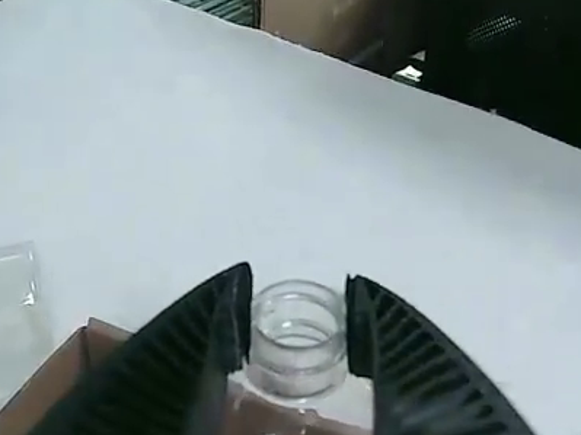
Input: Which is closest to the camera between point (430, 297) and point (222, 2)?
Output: point (430, 297)
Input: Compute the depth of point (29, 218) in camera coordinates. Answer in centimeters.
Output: 31.1
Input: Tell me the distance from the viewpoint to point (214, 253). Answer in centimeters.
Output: 29.8
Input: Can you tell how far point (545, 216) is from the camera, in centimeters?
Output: 33.1
